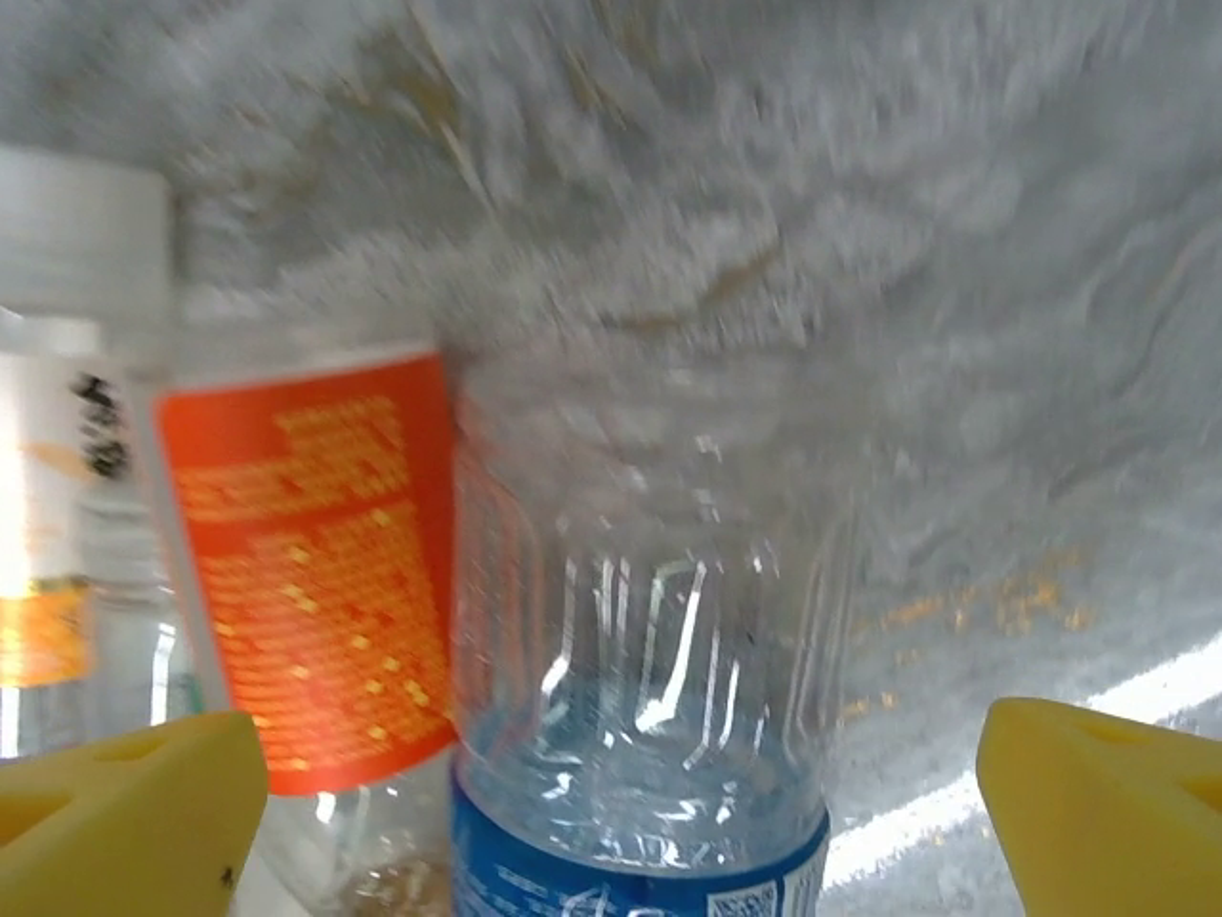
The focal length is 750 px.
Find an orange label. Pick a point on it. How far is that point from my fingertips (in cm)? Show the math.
Where the fingertips would meet: pixel (622, 741), depth: about 9.3 cm
Orange label: pixel (316, 482), depth: about 12.4 cm
Forward = object depth - fingertip depth = 12.4 - 9.3 = 3.1 cm
Right of the fingertips: about -5.1 cm
Down from the fingertips: about -3.2 cm
Distance = sqrt(forward^2 + right^2 + down^2) = sqrt(3.1^2 + (-5.1)^2 + (-3.2)^2) = 6.8 cm
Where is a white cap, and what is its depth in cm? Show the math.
Pixel: (83, 220)
Edges: (78, 314), (89, 161)
Apparent size = sqrt((89 - 78)^2 + (314 - 161)^2) = 153 px
Actual size: about 3.5 cm
Depth = focal length * actual size / apparent size = 750 * 3.5 / 153 = 17.2 cm
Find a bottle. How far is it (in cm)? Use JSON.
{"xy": [655, 558], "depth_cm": 16.0}
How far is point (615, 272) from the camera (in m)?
0.154
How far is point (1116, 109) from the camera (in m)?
0.116
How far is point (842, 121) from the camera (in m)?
0.132
